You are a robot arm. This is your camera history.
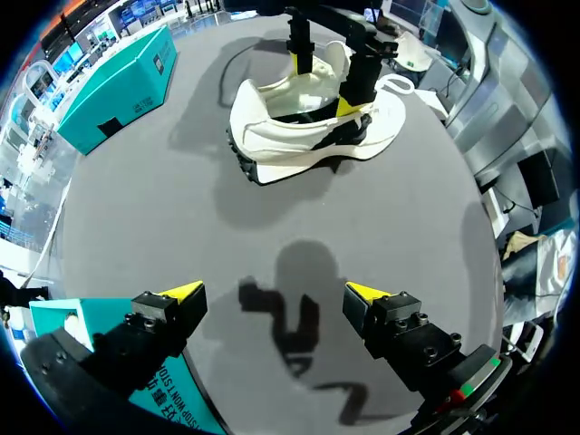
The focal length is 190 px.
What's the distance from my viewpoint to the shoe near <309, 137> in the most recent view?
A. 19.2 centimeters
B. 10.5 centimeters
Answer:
A
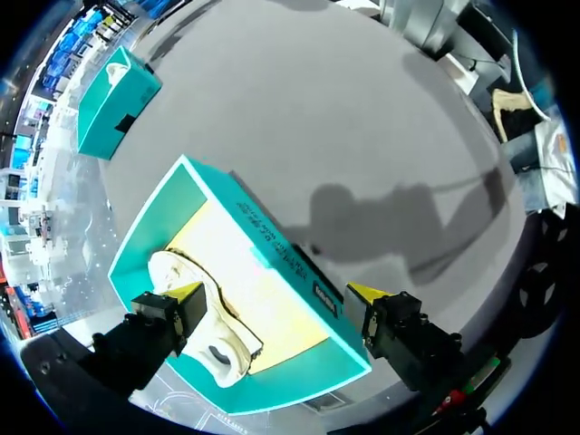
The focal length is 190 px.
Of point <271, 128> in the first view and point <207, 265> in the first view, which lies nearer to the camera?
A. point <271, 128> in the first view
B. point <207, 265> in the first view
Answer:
A
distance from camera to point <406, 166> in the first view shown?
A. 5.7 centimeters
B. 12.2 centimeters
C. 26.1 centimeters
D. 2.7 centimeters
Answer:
C
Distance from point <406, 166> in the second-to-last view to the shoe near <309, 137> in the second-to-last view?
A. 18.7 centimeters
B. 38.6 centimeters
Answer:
A
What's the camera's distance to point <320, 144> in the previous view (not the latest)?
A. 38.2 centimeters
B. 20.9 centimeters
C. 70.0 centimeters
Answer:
B
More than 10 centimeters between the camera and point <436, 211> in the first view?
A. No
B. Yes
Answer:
B
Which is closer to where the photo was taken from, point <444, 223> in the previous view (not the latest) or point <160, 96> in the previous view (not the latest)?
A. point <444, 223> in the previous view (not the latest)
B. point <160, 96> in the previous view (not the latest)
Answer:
A
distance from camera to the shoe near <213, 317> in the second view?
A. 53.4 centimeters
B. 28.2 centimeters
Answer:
B
